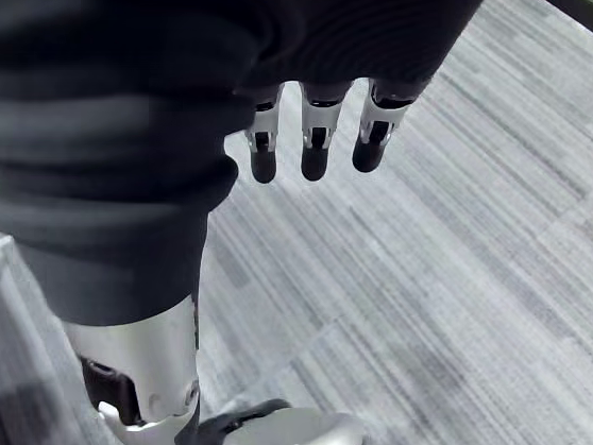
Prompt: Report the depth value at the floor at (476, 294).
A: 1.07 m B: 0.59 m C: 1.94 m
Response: B

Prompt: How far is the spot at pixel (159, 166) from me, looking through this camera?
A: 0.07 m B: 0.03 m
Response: A

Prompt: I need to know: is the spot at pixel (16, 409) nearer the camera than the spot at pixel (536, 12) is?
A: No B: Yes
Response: B

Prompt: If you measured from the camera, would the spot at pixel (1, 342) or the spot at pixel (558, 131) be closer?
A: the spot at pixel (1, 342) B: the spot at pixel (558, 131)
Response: A

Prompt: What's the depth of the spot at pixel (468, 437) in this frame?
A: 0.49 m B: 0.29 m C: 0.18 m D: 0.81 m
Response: A

